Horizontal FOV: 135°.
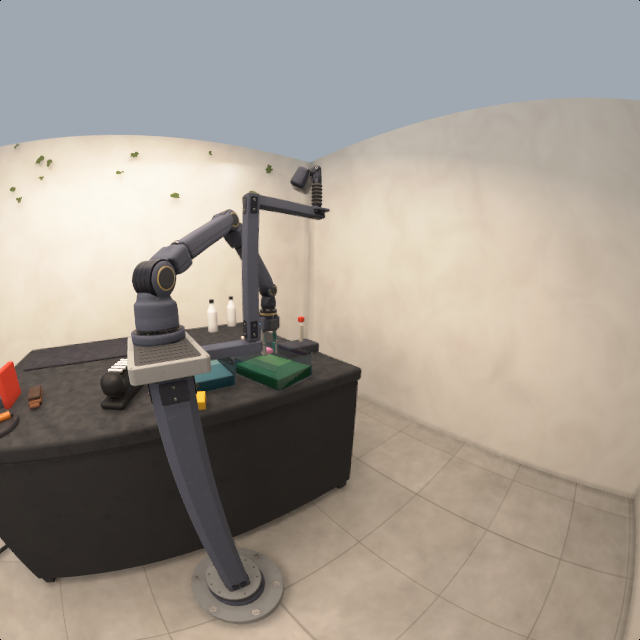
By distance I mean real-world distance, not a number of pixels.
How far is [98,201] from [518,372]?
310.8 cm

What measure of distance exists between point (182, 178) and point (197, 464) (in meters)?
2.180

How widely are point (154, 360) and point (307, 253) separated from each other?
246.8cm

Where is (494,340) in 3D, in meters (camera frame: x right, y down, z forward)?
(1.066, 0.125, 1.426)

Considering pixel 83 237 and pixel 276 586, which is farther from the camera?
pixel 83 237

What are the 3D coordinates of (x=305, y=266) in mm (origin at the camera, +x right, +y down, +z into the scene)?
(-150, -552, 2770)

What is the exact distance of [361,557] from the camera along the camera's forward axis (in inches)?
32.89

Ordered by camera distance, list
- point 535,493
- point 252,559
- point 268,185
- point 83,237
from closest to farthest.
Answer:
point 252,559
point 535,493
point 83,237
point 268,185

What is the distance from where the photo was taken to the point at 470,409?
5.168 ft

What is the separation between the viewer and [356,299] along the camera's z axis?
2316 millimetres

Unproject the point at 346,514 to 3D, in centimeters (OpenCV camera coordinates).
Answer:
(13.0, 95.5, 109.7)

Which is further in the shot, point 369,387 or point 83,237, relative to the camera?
point 369,387

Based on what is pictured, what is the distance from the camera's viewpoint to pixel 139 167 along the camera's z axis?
1.579m

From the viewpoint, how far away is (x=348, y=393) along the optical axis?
115.2 centimetres

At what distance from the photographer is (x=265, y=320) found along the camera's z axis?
3.133 feet

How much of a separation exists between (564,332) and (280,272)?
236.5 cm

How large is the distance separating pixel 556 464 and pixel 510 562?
30.95 inches

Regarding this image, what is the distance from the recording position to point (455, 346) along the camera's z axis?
5.401 feet

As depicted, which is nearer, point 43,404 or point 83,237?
point 43,404

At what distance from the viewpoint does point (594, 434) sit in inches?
34.82

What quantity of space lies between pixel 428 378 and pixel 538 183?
1.498 m

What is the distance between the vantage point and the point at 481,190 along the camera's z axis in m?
1.346

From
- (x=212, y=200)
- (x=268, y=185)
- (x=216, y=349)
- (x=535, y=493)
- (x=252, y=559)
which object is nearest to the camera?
(x=216, y=349)
